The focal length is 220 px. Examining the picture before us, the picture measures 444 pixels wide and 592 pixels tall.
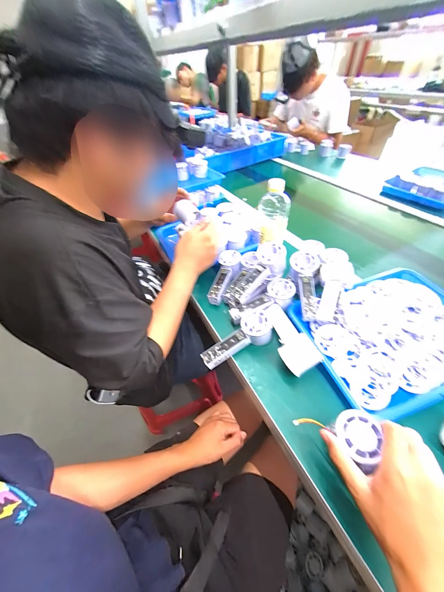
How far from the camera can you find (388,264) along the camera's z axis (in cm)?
59.5

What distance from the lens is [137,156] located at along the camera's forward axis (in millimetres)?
372

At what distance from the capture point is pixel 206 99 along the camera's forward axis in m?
1.78

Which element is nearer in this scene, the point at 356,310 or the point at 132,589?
the point at 132,589

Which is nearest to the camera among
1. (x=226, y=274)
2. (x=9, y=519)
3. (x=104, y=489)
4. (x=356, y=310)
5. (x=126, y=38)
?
(x=9, y=519)

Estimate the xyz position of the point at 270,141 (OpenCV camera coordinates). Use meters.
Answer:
(0.258, -0.818, 1.159)

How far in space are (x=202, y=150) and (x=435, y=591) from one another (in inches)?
55.56

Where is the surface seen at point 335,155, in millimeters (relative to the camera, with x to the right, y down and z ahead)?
(624, -775, 1209)

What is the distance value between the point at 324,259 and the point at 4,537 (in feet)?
2.14

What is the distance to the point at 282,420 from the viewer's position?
366 mm

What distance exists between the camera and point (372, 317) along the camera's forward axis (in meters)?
0.44

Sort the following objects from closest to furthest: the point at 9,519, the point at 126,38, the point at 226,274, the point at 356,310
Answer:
1. the point at 9,519
2. the point at 126,38
3. the point at 356,310
4. the point at 226,274

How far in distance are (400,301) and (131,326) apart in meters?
0.54

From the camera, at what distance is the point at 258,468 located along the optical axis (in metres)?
0.51

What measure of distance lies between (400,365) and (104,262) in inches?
20.69

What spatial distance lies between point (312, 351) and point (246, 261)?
271mm

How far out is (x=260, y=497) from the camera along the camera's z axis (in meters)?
0.46

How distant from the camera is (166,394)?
0.60 metres

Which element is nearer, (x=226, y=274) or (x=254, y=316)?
(x=254, y=316)

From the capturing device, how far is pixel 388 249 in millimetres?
617

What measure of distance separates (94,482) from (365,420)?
1.372 ft

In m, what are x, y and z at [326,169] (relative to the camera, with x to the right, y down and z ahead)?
(0.576, -0.702, 1.215)

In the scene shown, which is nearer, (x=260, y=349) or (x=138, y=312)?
(x=138, y=312)
